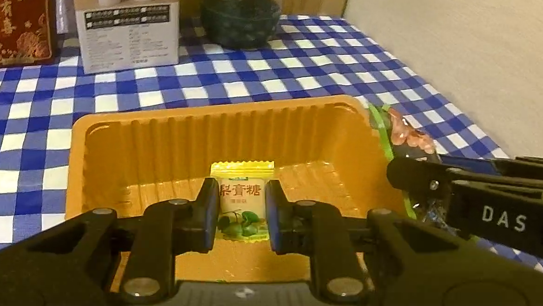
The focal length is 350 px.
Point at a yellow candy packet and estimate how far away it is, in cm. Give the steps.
Position in the image: (241, 221)
Edges: (242, 161), (242, 241)
Size in pixels = 241 − 161 = 80 px
Real size ≈ 3.6 cm
Distance from the camera = focal length × real size ÷ size in pixels = 350 × 3.6 ÷ 80 = 15.8 cm
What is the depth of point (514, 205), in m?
0.093
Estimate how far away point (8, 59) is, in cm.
40.1
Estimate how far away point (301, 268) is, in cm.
25.3
